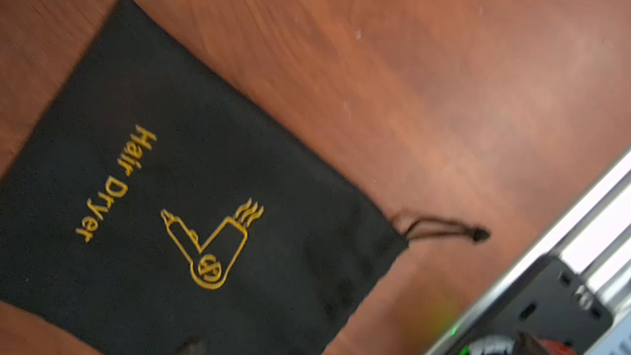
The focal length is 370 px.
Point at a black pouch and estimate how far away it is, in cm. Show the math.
Pixel: (164, 224)
Edges: (31, 133), (332, 337)
Apparent size = √((332 - 31)² + (337 - 133)²) = 364 px
Actual size ≈ 25.0 cm
Distance = focal length · actual size / apparent size = 370 · 25.0 / 364 = 25.4 cm
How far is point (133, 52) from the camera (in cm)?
24.8
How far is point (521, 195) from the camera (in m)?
0.28
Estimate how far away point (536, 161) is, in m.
0.28
